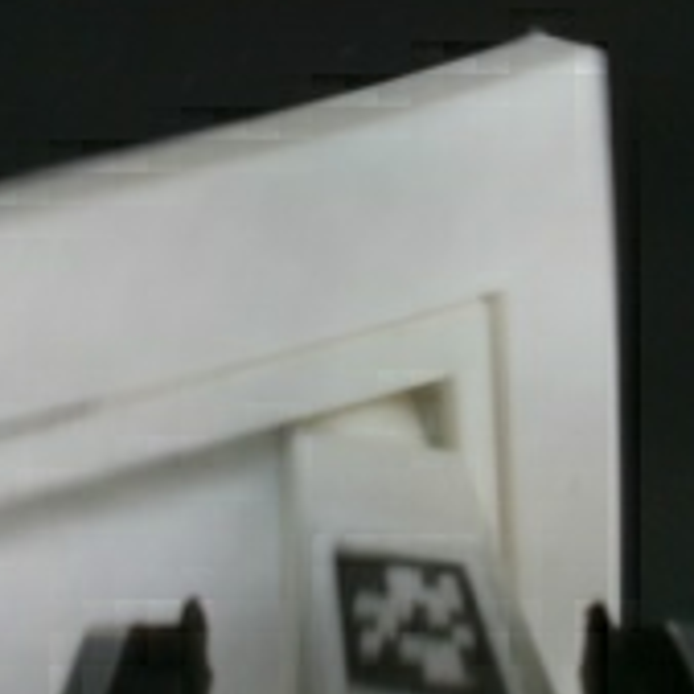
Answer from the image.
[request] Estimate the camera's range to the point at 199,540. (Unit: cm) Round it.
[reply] 14 cm
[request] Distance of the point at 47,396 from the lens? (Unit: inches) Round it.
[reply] 4 in
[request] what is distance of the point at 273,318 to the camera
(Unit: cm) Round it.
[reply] 11 cm
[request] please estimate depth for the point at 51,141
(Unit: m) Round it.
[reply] 0.13 m
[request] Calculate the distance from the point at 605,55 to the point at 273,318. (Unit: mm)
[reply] 79 mm
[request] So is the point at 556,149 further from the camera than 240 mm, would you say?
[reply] no
